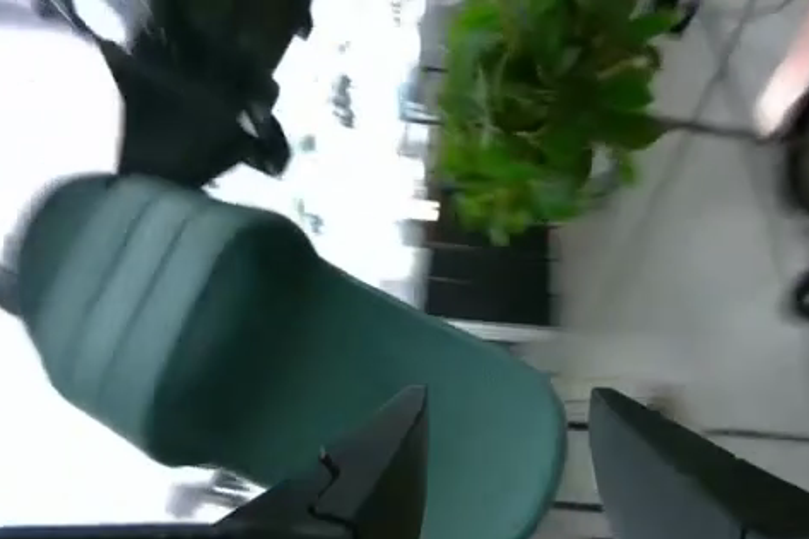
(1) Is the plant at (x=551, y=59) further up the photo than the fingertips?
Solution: Yes.
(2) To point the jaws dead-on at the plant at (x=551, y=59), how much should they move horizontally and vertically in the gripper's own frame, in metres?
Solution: Right: 0.052 metres / up: 0.091 metres.
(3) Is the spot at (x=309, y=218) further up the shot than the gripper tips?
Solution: Yes.
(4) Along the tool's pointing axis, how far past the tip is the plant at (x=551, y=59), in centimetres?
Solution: 32.5 centimetres.
